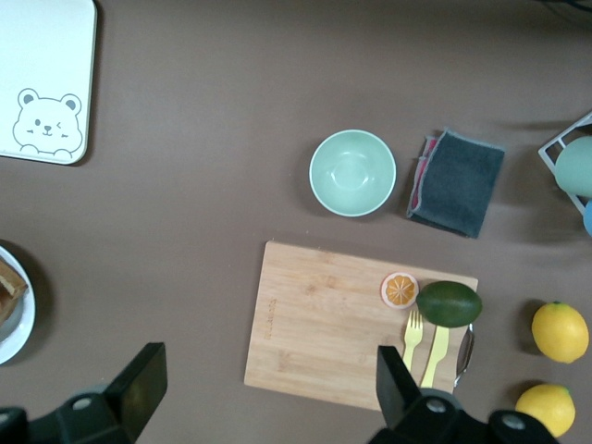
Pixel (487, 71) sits 52.3 cm from the camera.
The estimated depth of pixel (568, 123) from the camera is 52.3 cm.
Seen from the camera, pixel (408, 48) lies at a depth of 52.7 cm.
